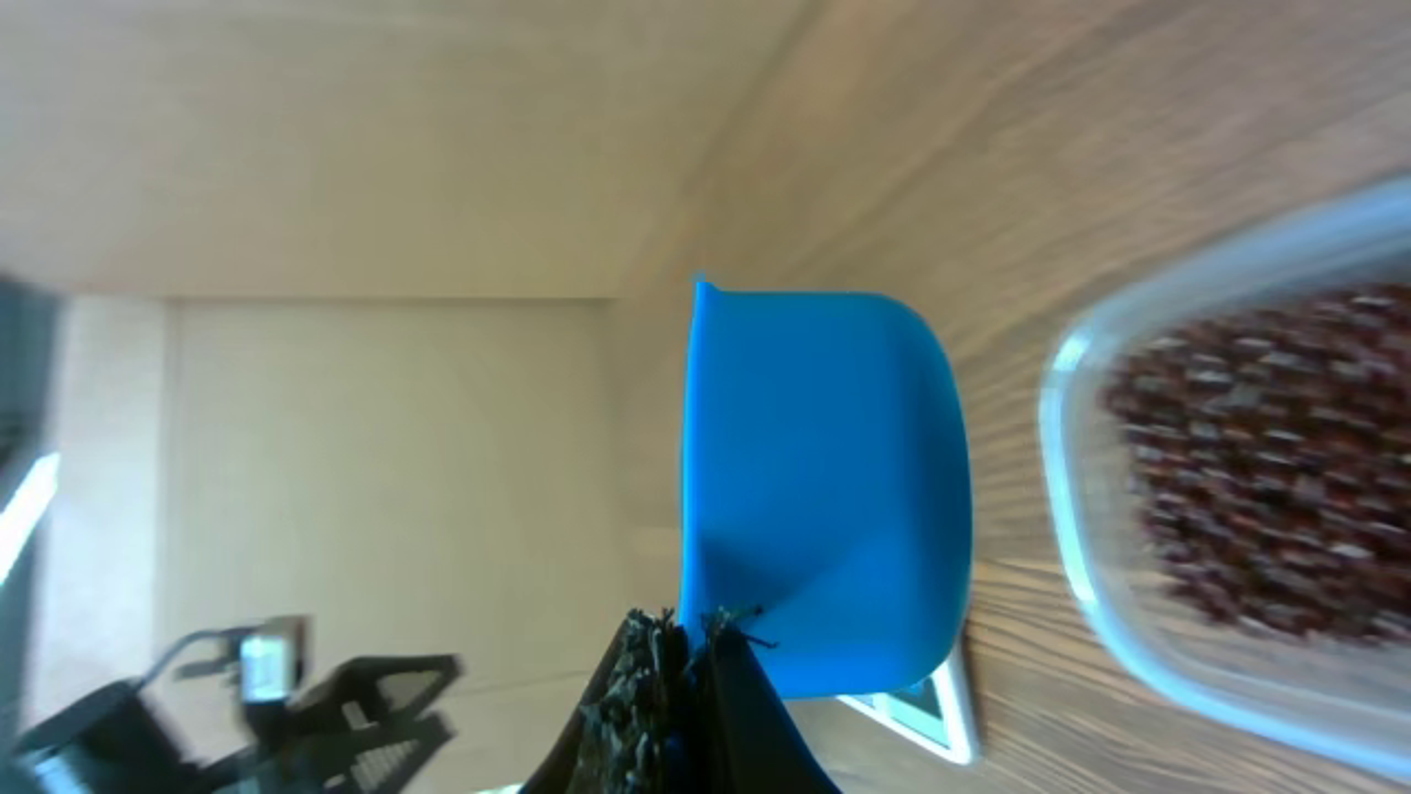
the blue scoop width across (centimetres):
4
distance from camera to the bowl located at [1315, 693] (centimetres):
17
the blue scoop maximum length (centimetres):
6
